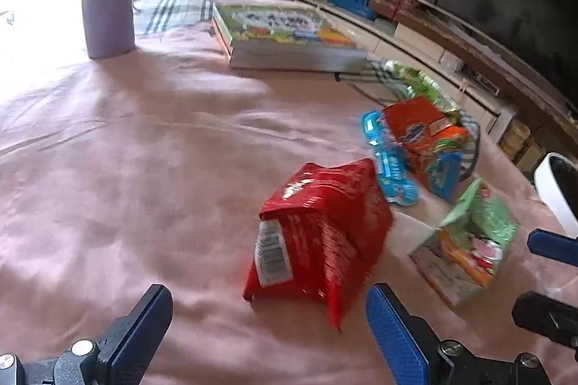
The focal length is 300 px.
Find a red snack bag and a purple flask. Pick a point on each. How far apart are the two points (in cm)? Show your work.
Red snack bag: at (325, 225), depth ≈ 12.4 cm
Purple flask: at (113, 28), depth ≈ 26.9 cm
Offset across the image ≈ 29.1 cm
Depth offset = 26.9 − 12.4 = 14.5 cm
Straight-line distance = √(offset across the image² + depth offset²) = √(29.1² + 14.5²) = 32.5 cm
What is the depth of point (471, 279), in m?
0.14
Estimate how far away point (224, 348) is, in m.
0.13
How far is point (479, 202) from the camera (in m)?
0.17
